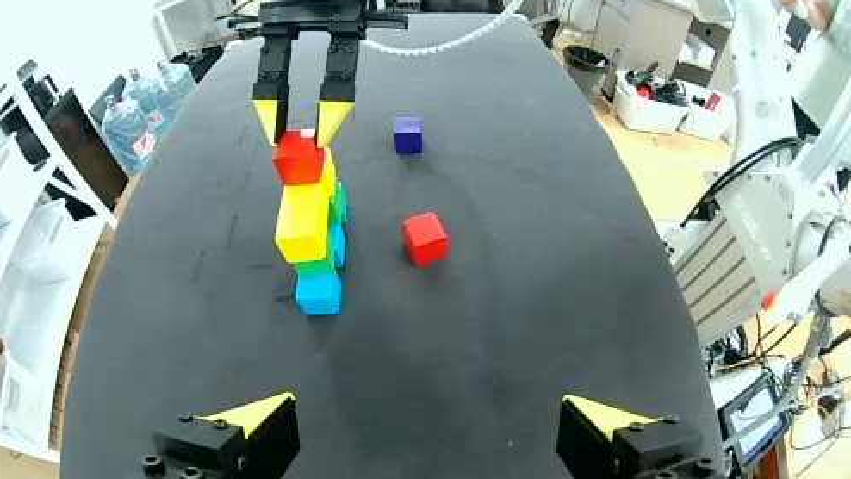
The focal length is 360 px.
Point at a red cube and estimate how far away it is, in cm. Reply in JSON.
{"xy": [422, 233], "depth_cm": 30.7}
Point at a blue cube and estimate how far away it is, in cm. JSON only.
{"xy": [316, 290], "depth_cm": 27.9}
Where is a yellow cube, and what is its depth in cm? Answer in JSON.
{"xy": [304, 204], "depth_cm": 24.8}
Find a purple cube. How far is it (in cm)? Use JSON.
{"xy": [407, 126], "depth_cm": 38.5}
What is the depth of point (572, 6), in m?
2.030
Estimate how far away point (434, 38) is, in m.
0.582
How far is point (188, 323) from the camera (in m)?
0.295
